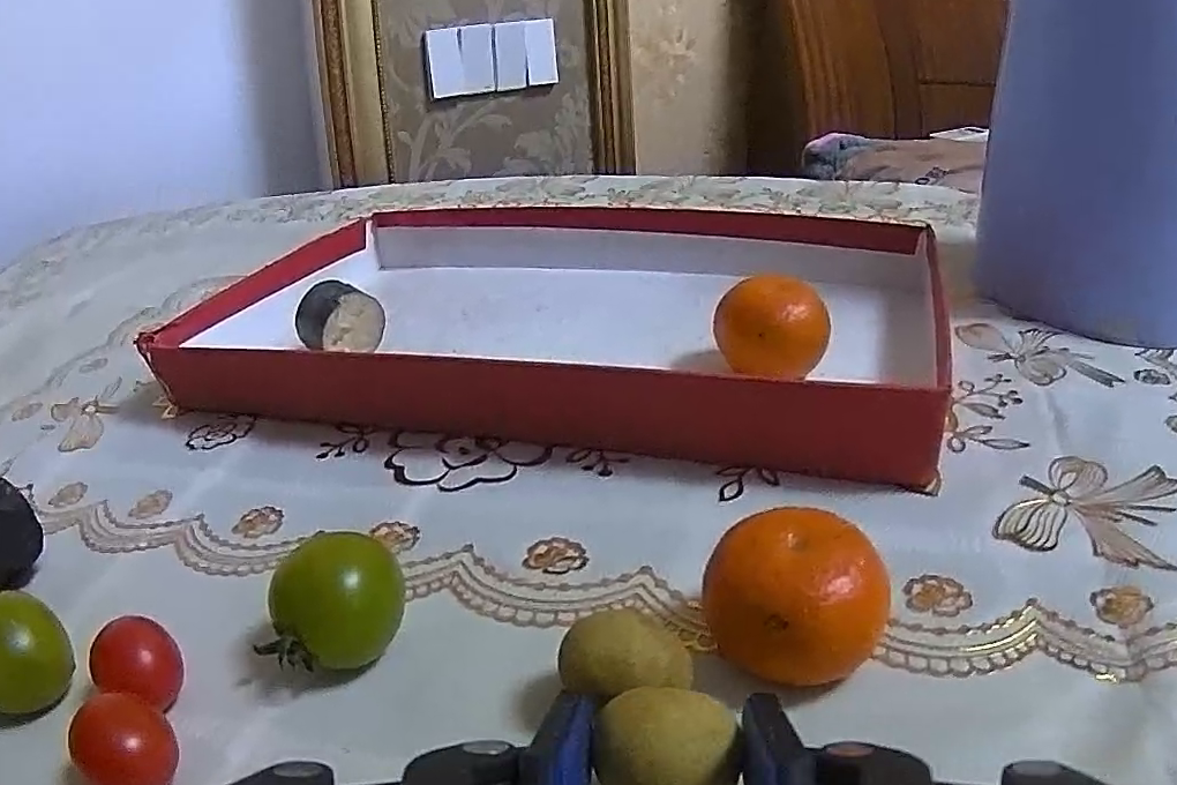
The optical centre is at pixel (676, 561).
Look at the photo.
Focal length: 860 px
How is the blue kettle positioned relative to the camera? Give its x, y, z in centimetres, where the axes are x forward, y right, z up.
(35.3, 21.8, 14.1)
